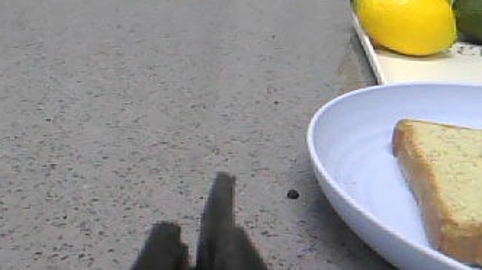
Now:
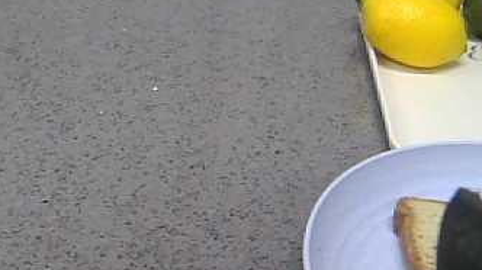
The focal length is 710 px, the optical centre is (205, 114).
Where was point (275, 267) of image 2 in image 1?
[276, 175]
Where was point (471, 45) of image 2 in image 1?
[459, 44]
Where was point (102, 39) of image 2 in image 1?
[104, 23]
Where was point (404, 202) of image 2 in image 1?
[403, 122]
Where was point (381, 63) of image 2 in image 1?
[374, 48]
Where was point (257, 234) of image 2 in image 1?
[258, 153]
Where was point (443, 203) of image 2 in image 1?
[441, 125]
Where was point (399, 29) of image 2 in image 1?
[393, 13]
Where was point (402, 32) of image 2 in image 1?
[396, 16]
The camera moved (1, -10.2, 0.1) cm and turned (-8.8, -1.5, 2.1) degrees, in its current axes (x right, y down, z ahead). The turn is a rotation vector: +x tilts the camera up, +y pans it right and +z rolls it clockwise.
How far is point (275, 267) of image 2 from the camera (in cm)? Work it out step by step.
In image 1: (276, 175)
Lens distortion: small
With the camera's turn undone = (276, 175) rotated by (8.8, 1.5, -2.1) degrees = (295, 63)
Shift in y = 63 - 267 = -204 px
Pixels from centre = 63 - 114 = -51 px
Depth = (focal length * move down - pixels from centre * move ahead) / shift = (710 * (-10.2) - (-51) * 0.1) / (-204) = (-7242 - (-5.1)) / (-204) = -7236.9 / (-204) = 35.5 cm
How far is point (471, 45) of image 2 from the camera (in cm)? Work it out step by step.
In image 1: (459, 44)
Lens distortion: small
With the camera's turn undone = (459, 44) rotated by (8.8, 1.5, -2.1) degrees = (483, -80)
Shift in y = -80 - 45 = -125 px
Pixels from centre = -80 - 114 = -194 px
Depth = (focal length * move down - pixels from centre * move ahead) / shift = (710 * (-10.2) - (-194) * 0.1) / (-125) = (-7242 - (-19.4)) / (-125) = -7222.6 / (-125) = 57.8 cm
